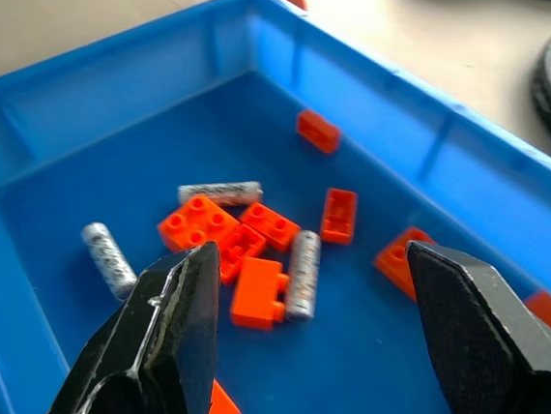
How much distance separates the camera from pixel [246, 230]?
approximately 20.2 cm

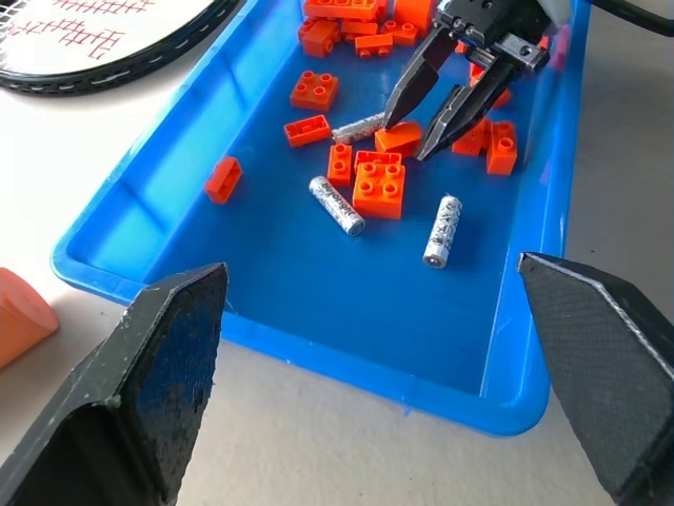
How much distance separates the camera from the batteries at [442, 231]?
approximately 23.9 cm

